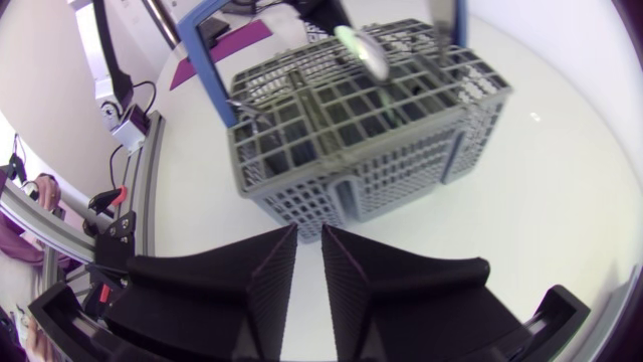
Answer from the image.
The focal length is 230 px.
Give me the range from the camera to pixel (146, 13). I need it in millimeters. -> 1574 millimeters.
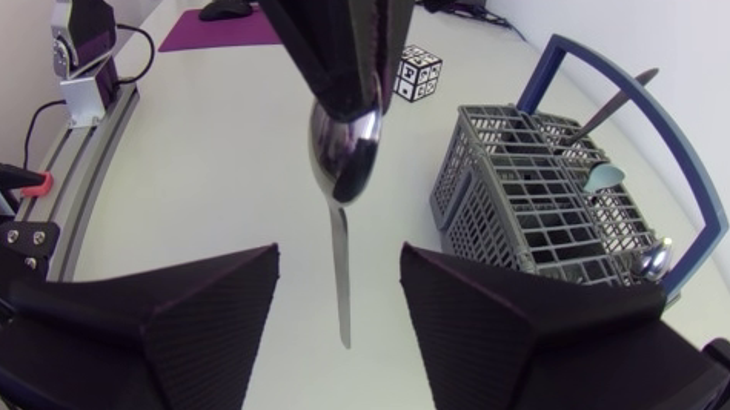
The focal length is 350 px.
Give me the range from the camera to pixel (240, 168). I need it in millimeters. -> 372 millimeters.
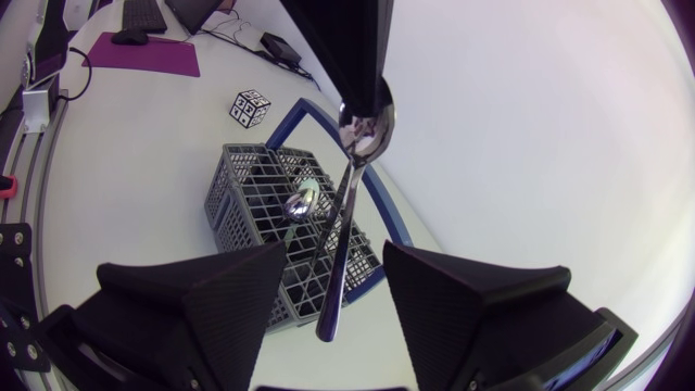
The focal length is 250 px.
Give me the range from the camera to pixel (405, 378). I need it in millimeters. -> 314 millimeters.
